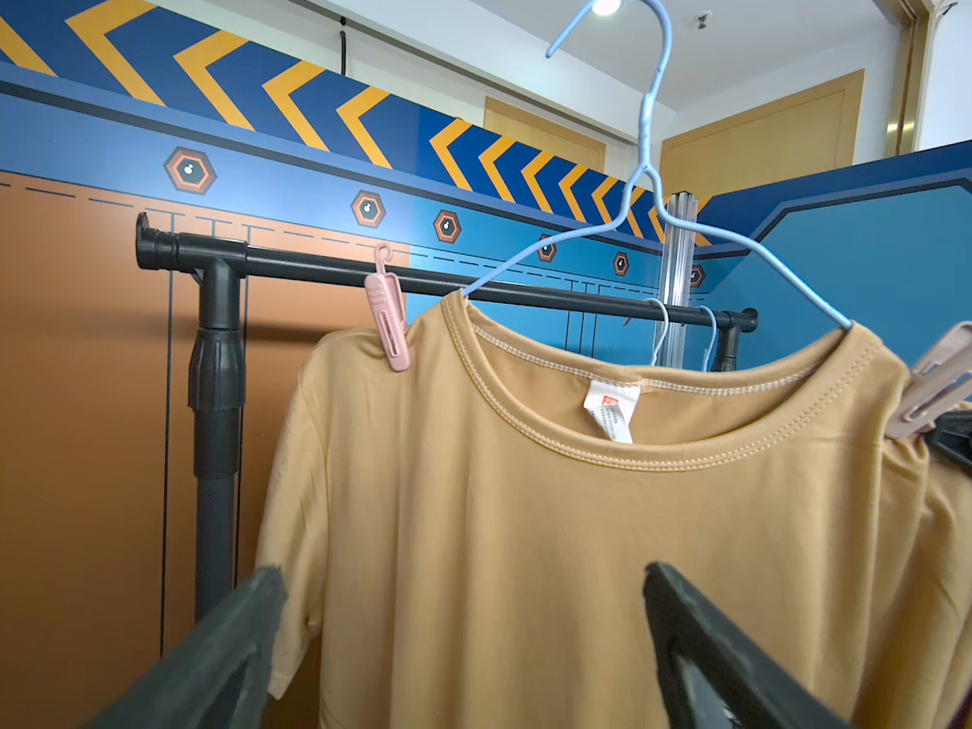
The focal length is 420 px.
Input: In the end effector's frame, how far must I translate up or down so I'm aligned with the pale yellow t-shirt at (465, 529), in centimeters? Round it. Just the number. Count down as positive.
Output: 12
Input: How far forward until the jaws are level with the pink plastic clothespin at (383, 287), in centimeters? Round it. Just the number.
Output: 19
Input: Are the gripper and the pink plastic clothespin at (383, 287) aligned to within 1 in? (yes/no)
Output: No.
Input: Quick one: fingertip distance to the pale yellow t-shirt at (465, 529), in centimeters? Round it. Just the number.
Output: 17
